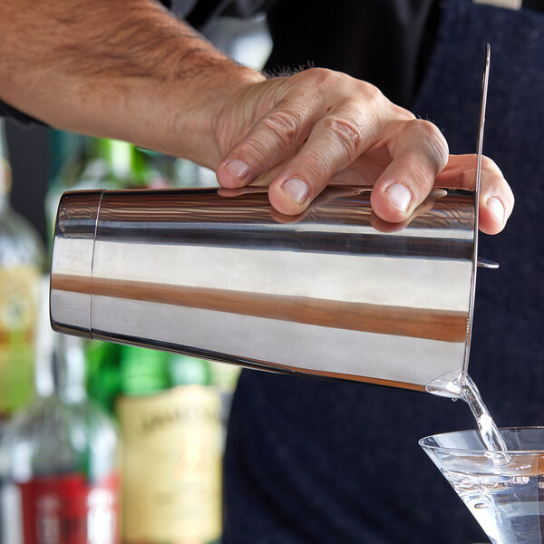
Q: How far into the scene is the stainless steel cocktail shaker at (272,281), counting from the camera in cm? Digits only.
A: 51.7
Q: What's the z-distance of the yellow bottle label at (171,465) from the camera in cm? Digits only.
A: 90.8
Q: The point at (196,414): less than 140 cm from camera? Write 1 for yes and 0 for no.
A: 1
Q: In terms of distance from the camera, does the point at (76,237) exceed the point at (471,15)? Write 1 for yes and 0 for no.
A: 0
Q: Is the point at (327,408) nearer than 59 cm to the camera or not? Write 1 for yes and 0 for no.
A: 0
